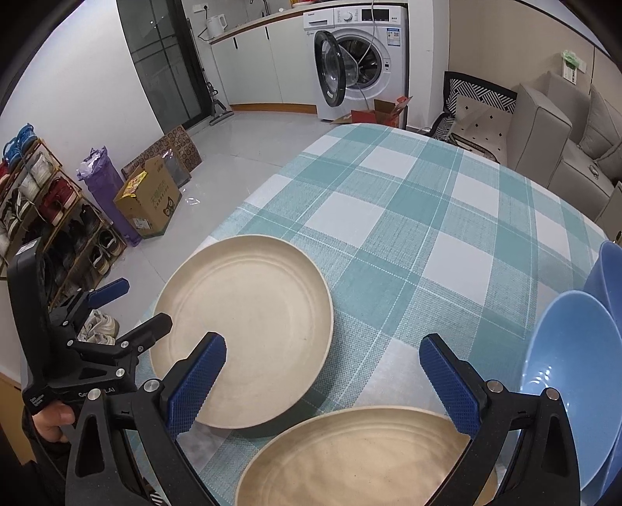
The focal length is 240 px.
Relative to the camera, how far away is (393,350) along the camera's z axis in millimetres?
195

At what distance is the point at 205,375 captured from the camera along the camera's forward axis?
0.09 m

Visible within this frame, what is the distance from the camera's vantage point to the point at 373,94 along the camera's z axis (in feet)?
3.51

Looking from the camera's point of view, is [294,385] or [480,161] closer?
[294,385]

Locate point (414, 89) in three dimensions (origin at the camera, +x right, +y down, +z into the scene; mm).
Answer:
(497, -973, 943)

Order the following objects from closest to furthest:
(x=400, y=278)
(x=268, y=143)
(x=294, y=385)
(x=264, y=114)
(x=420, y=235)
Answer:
(x=294, y=385), (x=400, y=278), (x=420, y=235), (x=268, y=143), (x=264, y=114)

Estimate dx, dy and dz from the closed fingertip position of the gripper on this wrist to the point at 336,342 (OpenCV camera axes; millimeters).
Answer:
(12, 28, 77)

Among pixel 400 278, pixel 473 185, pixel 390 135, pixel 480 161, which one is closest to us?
pixel 400 278

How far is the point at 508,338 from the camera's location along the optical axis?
0.18 metres

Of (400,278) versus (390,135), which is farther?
(390,135)

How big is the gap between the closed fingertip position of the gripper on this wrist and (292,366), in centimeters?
8.4

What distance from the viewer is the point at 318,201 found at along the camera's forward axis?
308 mm

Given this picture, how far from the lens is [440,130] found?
3.949 ft

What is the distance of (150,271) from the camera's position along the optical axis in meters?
0.90

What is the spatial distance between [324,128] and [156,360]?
157.5 centimetres

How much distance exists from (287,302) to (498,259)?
0.25 metres

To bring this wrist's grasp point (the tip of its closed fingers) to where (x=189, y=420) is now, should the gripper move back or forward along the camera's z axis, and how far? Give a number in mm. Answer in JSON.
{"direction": "back", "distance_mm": 63}

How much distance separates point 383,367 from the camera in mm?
189

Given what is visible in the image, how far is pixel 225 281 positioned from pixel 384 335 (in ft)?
0.57

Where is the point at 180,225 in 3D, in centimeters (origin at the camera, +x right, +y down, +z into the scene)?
(-70.7, -22.1, 102.8)

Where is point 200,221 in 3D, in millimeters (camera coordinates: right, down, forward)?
(-583, -233, 1022)

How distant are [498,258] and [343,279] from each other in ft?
0.63

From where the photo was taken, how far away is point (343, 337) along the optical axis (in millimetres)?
208

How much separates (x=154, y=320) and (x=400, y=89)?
1421 millimetres

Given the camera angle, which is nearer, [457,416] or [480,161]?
[457,416]

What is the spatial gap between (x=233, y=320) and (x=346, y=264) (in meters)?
0.13

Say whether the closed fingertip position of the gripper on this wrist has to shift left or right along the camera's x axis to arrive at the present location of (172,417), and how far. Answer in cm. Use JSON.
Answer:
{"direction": "left", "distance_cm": 5.1}
